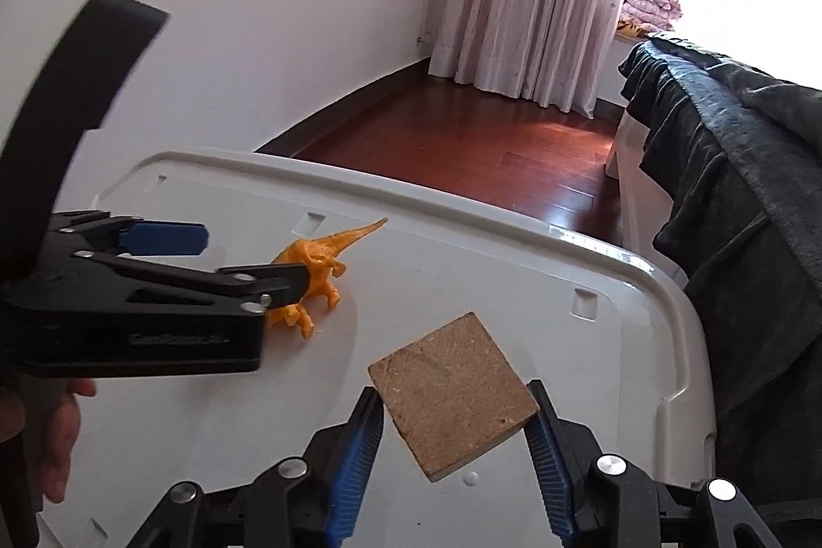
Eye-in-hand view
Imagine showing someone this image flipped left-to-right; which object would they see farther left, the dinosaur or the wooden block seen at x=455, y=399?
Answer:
the wooden block
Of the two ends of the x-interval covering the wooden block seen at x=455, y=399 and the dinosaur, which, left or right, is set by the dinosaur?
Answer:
left
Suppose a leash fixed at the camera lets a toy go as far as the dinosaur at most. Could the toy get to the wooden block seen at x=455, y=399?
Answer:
yes
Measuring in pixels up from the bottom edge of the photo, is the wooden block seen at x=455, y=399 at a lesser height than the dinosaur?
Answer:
yes
